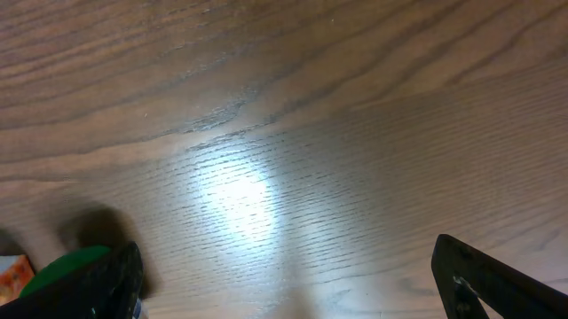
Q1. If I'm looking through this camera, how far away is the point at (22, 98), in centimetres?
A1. The point at (22, 98) sits about 19.4 cm away.

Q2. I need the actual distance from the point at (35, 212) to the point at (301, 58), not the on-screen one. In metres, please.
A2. roughly 0.245 m

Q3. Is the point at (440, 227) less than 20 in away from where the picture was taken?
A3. Yes

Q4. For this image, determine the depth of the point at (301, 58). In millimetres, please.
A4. 186 mm from the camera.

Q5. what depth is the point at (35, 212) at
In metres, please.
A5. Maybe 0.233 m.

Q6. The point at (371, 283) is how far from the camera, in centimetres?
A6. Roughly 27.8 cm.

